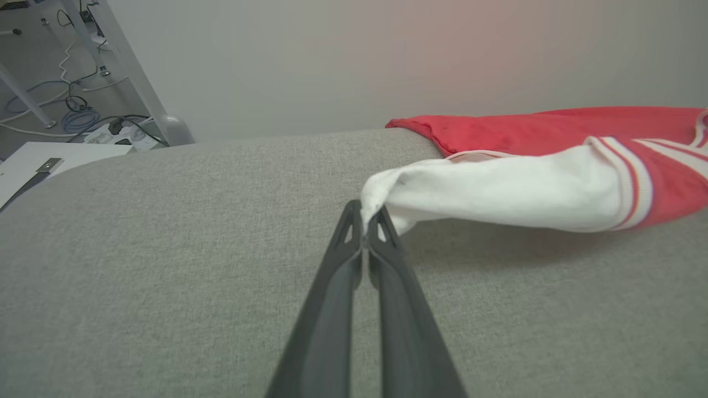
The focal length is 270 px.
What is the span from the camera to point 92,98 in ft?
3.181

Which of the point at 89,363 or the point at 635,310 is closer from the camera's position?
the point at 89,363

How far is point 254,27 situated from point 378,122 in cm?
25.4

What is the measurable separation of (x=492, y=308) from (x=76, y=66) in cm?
177.4

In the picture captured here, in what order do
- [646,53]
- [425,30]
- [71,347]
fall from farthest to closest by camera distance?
[646,53]
[425,30]
[71,347]

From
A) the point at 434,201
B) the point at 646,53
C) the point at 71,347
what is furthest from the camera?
the point at 646,53

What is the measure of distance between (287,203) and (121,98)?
3.874 feet

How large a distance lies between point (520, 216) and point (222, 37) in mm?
437

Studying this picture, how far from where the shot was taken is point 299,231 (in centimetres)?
17.9

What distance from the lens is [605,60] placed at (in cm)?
45.5

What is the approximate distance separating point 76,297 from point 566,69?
68.3cm

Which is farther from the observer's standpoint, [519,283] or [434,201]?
[519,283]

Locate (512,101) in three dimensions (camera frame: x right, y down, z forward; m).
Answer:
(0.302, -0.167, 0.505)

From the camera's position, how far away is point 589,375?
125 mm

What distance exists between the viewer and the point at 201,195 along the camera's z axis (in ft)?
0.670

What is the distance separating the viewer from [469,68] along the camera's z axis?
1.470 feet

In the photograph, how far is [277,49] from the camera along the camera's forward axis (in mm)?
401

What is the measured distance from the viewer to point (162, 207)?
0.643ft

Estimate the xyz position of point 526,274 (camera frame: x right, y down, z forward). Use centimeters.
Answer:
(10.5, 5.1, 16.1)

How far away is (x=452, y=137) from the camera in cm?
25.2

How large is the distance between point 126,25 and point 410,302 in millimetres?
507

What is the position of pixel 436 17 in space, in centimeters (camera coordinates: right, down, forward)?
(12.1, -25.0, 38.6)

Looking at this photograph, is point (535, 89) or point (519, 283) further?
point (535, 89)
